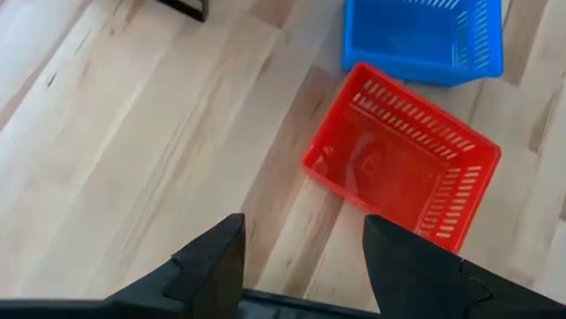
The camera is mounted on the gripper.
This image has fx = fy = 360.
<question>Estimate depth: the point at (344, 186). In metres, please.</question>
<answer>Around 0.35 metres</answer>
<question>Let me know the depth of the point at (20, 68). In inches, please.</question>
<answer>Around 13 inches</answer>
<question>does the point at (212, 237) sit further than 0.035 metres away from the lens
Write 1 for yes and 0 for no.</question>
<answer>1</answer>
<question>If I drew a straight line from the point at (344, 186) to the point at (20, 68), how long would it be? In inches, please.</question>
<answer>Around 13 inches</answer>
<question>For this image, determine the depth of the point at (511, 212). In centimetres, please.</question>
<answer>Around 37 centimetres</answer>
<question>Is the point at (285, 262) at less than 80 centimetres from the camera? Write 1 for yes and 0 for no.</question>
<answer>1</answer>
